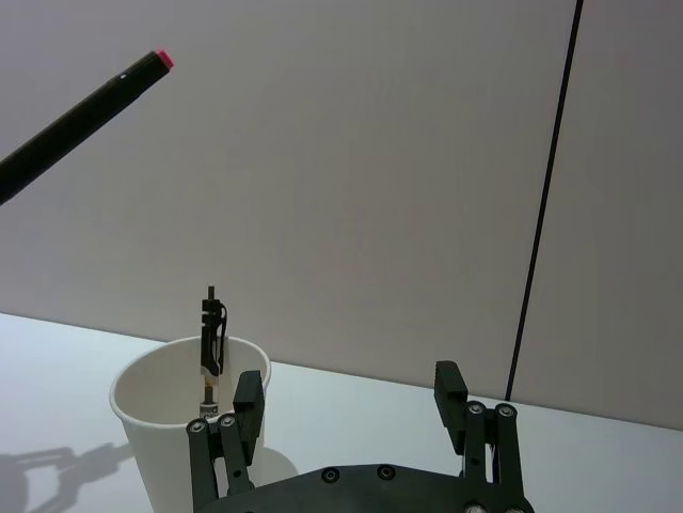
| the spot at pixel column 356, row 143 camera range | 13.7 inches. |
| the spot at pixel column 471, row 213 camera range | 13.5 inches. |
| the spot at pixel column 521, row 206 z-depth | 13.0 inches. |
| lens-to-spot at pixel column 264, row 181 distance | 15.1 inches. |
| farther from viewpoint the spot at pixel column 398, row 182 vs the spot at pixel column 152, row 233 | The spot at pixel column 152, row 233. |
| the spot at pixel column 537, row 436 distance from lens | 14.1 inches. |
